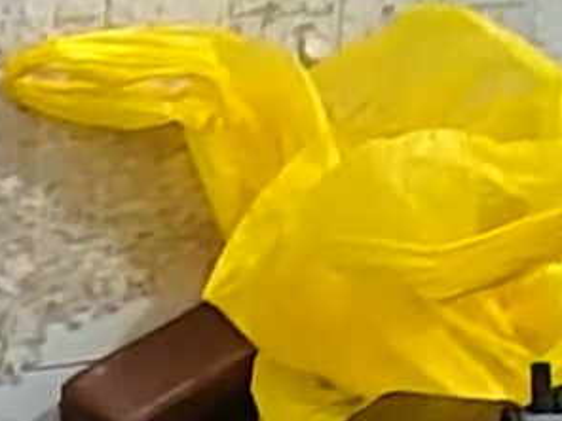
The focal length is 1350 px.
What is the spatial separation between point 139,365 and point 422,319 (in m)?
0.156

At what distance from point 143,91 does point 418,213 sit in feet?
0.608

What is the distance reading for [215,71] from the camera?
700 millimetres

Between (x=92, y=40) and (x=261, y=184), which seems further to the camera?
(x=261, y=184)

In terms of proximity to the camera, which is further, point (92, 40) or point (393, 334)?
point (393, 334)

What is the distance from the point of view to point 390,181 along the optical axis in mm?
569

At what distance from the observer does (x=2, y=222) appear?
2.337 ft

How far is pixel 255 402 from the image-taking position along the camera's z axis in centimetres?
72.5

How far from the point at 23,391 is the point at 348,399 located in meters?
0.183

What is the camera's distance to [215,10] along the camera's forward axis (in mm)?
757

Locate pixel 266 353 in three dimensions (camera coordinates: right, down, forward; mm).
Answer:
(-8, 77, 723)

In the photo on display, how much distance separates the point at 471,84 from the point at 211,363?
20.3cm

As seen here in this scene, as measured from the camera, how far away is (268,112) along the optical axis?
2.340ft

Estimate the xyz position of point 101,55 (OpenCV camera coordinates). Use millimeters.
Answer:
(-90, -78, 677)

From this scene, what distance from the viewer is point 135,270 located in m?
0.771

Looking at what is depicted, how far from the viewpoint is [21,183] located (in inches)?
28.12

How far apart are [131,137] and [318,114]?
103 millimetres

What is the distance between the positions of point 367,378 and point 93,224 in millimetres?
172

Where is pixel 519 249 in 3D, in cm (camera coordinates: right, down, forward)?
(8.7, 1.5, 51.3)

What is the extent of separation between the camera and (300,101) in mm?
709
